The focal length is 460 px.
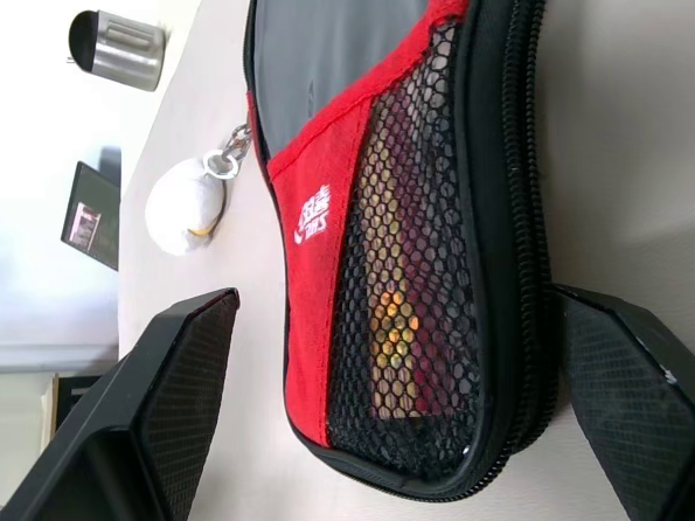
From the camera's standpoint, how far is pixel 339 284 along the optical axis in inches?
5.35

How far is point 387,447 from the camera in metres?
0.109

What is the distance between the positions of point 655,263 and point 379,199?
62 millimetres

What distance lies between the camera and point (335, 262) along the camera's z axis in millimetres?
137

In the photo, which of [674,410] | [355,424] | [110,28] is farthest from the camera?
[110,28]

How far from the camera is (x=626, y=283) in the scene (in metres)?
0.091

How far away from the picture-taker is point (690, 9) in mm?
87

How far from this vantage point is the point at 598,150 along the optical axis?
9.5cm

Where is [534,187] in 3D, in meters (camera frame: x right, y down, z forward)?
(0.038, -0.015, 0.095)

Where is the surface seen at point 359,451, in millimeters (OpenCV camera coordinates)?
(3, 50, 119)

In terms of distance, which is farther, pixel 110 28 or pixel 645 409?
pixel 110 28

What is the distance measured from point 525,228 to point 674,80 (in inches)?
1.52

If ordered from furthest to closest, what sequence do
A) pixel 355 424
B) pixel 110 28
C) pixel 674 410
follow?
pixel 110 28, pixel 355 424, pixel 674 410

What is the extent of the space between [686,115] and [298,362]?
0.401ft

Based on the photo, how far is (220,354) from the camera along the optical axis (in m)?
0.090

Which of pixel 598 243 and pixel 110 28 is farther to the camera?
pixel 110 28

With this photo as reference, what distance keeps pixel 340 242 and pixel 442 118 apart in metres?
0.052

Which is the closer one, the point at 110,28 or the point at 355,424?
the point at 355,424

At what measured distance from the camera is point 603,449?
80 mm

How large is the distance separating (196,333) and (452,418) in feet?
0.168

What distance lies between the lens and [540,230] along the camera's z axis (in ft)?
0.308

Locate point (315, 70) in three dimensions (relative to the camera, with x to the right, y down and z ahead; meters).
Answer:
(-0.013, -0.075, 0.182)

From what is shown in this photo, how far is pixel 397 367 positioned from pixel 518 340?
30 mm
